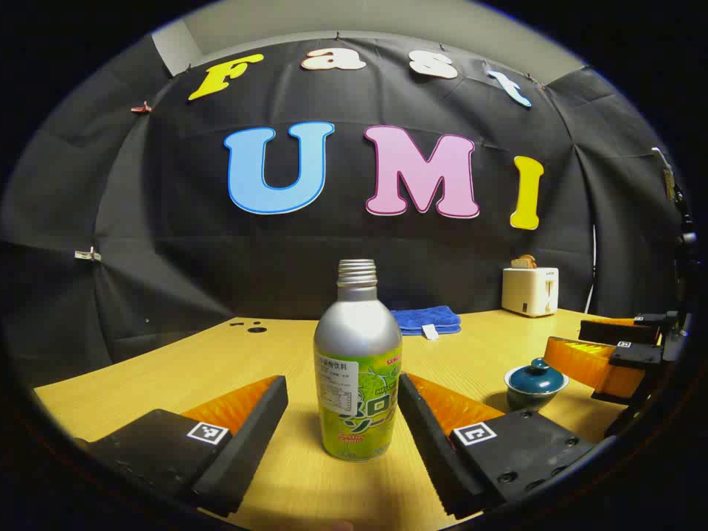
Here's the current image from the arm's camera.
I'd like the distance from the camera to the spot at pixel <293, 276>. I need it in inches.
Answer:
Estimated at 25.1 in.
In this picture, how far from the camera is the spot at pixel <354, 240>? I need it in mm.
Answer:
629 mm or so.
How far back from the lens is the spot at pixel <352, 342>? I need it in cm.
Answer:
Depth: 14.3 cm.
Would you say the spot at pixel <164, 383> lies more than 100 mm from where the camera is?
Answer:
Yes.
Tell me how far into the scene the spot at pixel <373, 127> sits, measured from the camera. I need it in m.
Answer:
It's 0.572 m away.
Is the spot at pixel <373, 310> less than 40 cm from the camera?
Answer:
Yes.
